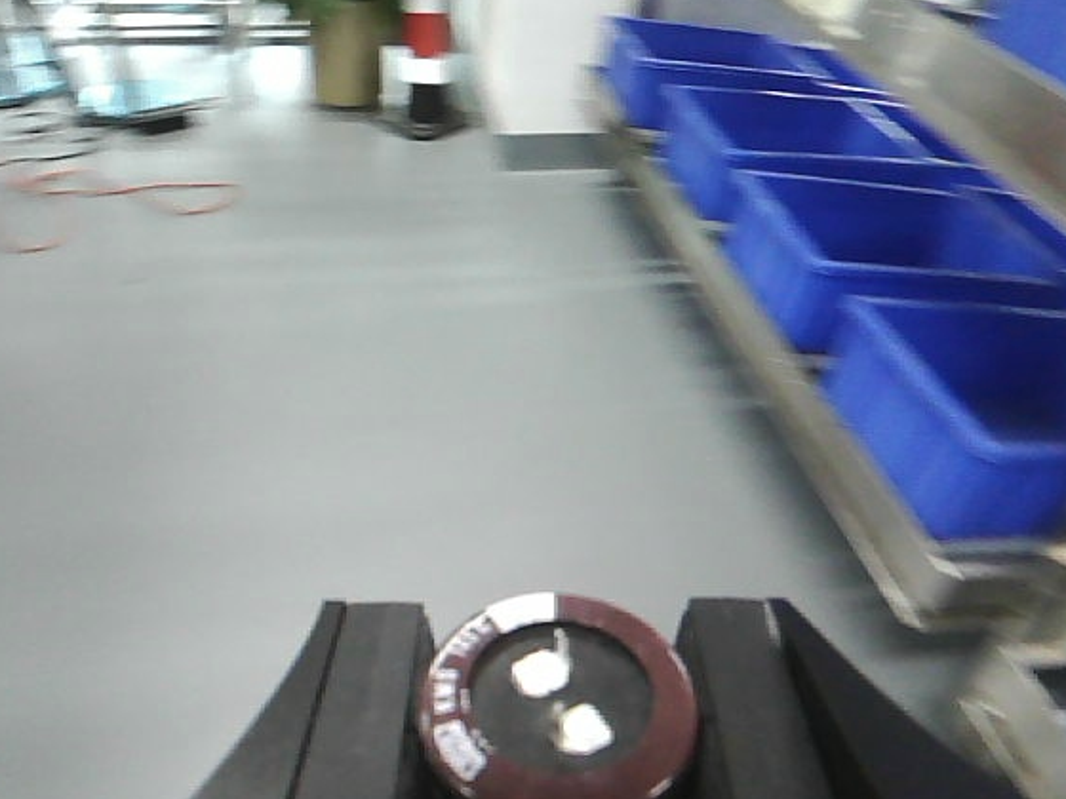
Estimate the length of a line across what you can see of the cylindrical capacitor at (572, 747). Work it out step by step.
Physical span ≈ 3.0 cm
Endpoints: (425, 747), (693, 747)
Span in the image = 693 - 425 = 268 px
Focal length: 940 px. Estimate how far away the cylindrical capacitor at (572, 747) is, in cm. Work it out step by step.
Depth = focal length * physical span / span in the image = 940 * 3.0 / 268 = 10.5 cm
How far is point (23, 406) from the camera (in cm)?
180.4
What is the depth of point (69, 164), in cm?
256.5
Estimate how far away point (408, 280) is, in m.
2.216
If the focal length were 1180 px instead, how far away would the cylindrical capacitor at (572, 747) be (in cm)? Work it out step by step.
Depth = focal length * physical span / span in the image = 1180 * 3.0 / 268 = 13.2 cm
